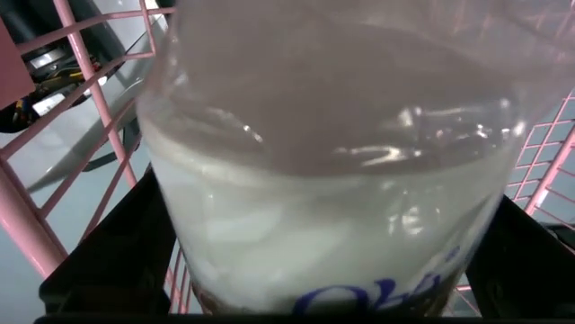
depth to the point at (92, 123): 567 millimetres
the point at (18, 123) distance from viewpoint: 562 millimetres
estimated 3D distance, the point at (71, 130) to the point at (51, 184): 152 millimetres
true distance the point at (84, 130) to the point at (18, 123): 116 millimetres
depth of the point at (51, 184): 629 millimetres
